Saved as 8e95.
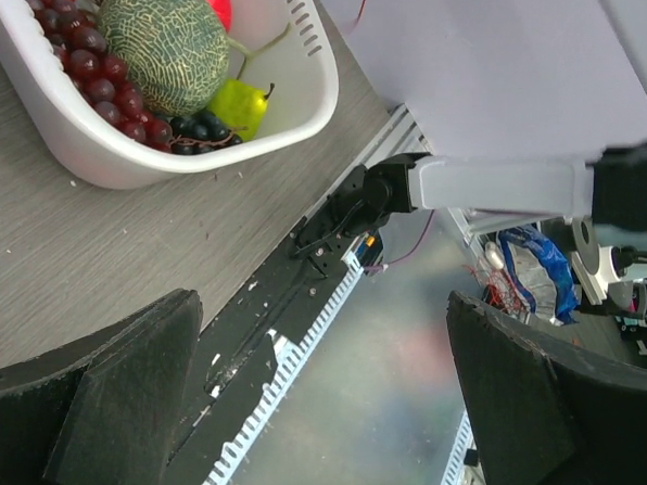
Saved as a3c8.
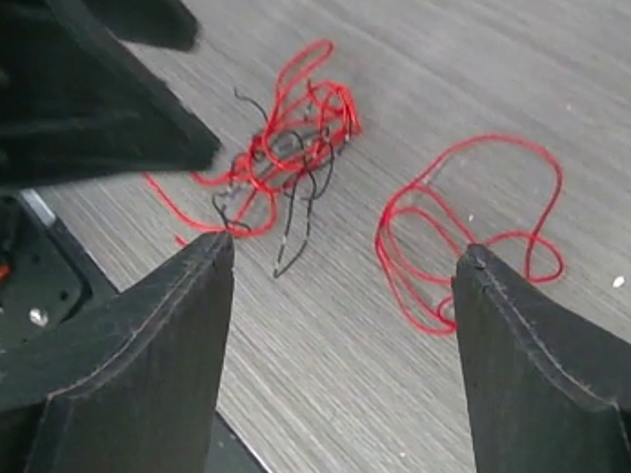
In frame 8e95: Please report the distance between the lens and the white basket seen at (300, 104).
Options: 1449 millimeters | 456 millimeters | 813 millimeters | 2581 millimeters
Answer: 456 millimeters
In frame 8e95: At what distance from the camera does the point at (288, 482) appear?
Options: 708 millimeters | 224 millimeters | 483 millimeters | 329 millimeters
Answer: 483 millimeters
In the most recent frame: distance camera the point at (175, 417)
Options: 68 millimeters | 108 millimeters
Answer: 108 millimeters
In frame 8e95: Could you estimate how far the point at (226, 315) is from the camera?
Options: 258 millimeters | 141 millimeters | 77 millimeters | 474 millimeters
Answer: 474 millimeters
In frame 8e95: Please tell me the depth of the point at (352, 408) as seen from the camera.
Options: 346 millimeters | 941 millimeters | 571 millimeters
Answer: 571 millimeters
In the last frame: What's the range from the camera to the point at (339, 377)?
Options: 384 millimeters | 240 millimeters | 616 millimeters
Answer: 384 millimeters
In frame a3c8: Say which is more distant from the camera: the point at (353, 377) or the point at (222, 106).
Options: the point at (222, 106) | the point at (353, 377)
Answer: the point at (222, 106)
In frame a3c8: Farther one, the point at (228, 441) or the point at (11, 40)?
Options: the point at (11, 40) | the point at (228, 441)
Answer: the point at (228, 441)
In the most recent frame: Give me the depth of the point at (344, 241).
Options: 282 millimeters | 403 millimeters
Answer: 403 millimeters
